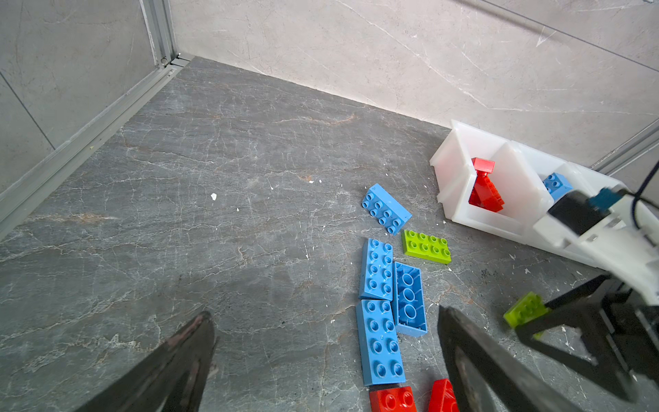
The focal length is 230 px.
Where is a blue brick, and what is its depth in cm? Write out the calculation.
Position in the image: (376, 329)
Opposite edges: (359, 343), (397, 339)
Apparent size = sqrt((397 - 359)^2 + (343 - 339)^2) = 38 px
Actual size: about 3.6 cm
Depth = focal length * actual size / apparent size = 230 * 3.6 / 38 = 21.8 cm
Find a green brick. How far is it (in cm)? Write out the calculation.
Position in the image: (424, 246)
Opposite edges: (403, 241), (450, 252)
Apparent size = sqrt((450 - 403)^2 + (252 - 241)^2) = 48 px
Actual size: about 6.7 cm
Depth = focal length * actual size / apparent size = 230 * 6.7 / 48 = 32.1 cm
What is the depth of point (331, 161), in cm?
38.1
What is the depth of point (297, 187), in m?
0.329
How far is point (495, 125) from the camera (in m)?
0.607
